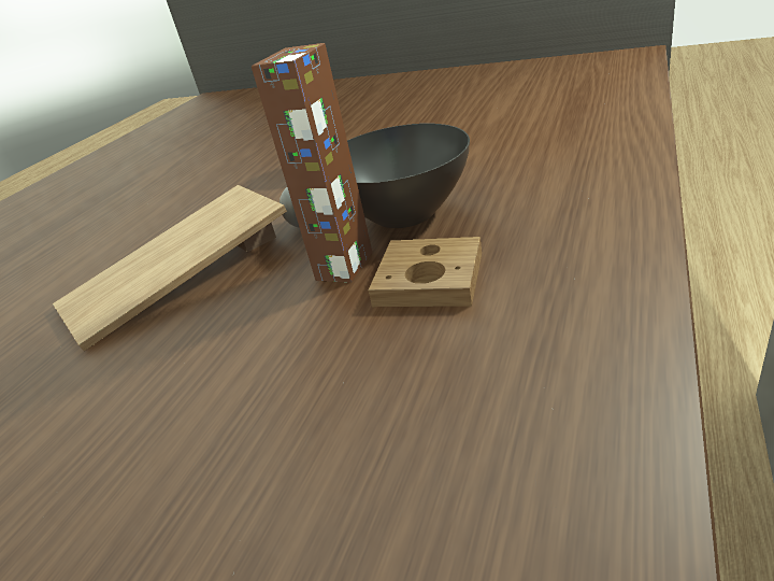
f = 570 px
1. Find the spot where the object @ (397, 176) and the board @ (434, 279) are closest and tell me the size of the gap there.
Around 3.5 cm
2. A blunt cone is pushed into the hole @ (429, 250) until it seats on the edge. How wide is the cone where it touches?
Around 2.1 cm
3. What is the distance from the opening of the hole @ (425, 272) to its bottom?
Around 1.7 cm
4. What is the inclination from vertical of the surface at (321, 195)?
Around 1 deg
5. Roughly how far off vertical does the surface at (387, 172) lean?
Around 37 deg
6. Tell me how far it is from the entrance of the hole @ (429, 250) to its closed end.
Around 0.9 cm
